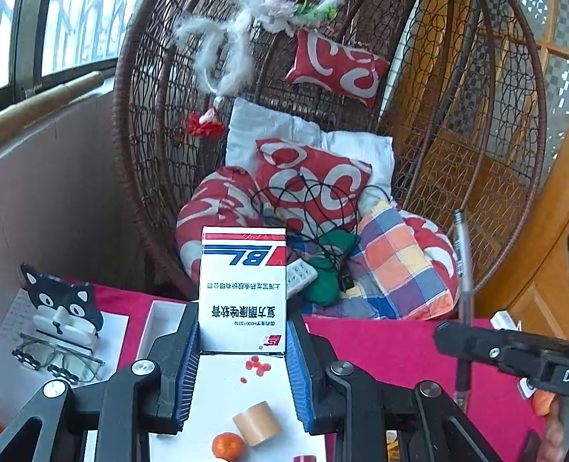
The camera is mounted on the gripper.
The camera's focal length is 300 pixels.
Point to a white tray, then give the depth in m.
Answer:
(230, 390), 0.38m
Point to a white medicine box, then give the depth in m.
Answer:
(244, 283), 0.11m
